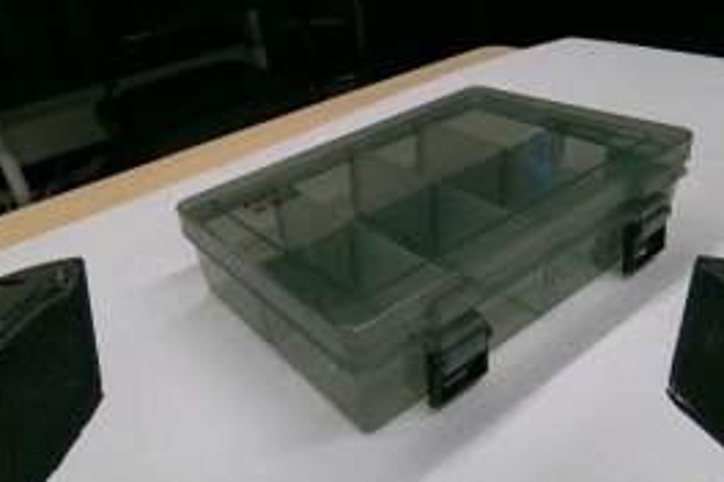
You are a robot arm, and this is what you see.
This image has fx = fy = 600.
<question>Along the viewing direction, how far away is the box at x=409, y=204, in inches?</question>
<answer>About 10.4 in from the camera.</answer>
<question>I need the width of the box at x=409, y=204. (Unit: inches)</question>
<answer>8.1 in wide.</answer>
